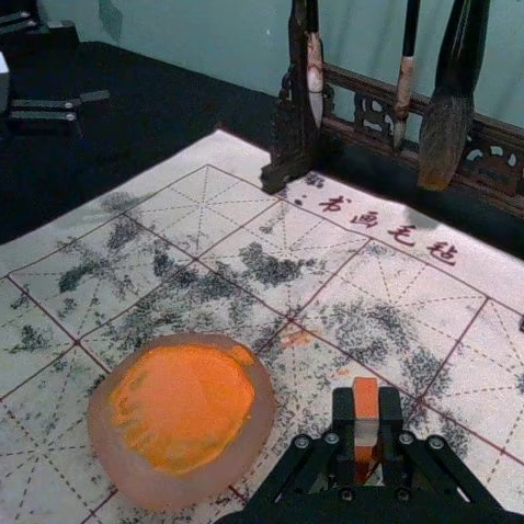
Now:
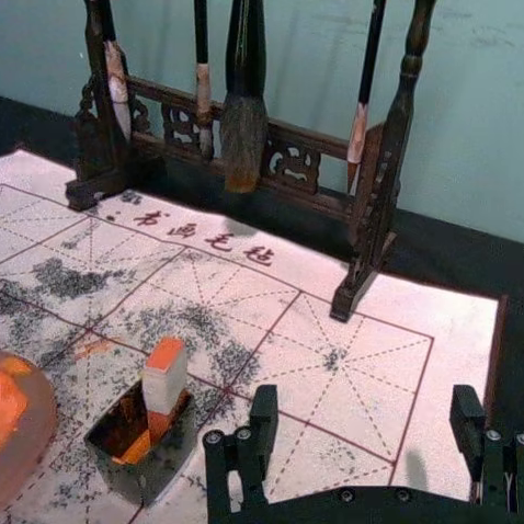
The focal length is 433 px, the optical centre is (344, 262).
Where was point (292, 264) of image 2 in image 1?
[477, 265]
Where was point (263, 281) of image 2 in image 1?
[448, 282]
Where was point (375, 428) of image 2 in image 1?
out of view
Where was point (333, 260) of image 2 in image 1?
[521, 263]
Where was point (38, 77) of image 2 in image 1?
[230, 54]
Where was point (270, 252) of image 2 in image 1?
[453, 249]
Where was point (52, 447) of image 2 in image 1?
[271, 432]
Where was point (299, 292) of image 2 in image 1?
[486, 298]
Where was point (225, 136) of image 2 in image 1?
[428, 135]
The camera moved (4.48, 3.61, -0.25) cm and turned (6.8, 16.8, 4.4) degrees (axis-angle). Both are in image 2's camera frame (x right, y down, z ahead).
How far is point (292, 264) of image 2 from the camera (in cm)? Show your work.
Match in image 1: (477, 265)
Lens distortion: small
Without the rotation = (477, 265) rotated by (-6.8, -16.8, -4.4) degrees = (348, 311)
Shift in x = 348 - 292 = 56 px
Pixels from centre = 348 - 344 = 4 px
Depth = (focal length * move right - pixels from centre * move ahead) / shift = (433 * 4.48 - 4 * (-0.25)) / 56 = (1939.84 - (-1)) / 56 = 1940.84 / 56 = 34.7 cm
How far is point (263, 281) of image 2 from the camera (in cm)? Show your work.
Match in image 1: (448, 282)
Lens distortion: small
Without the rotation = (448, 282) rotated by (-6.8, -16.8, -4.4) degrees = (323, 330)
Shift in x = 323 - 263 = 60 px
Pixels from centre = 323 - 344 = -21 px
Depth = (focal length * move right - pixels from centre * move ahead) / shift = (433 * 4.48 - (-21) * (-0.25)) / 60 = (1939.84 - 5.25) / 60 = 1934.59 / 60 = 32.2 cm
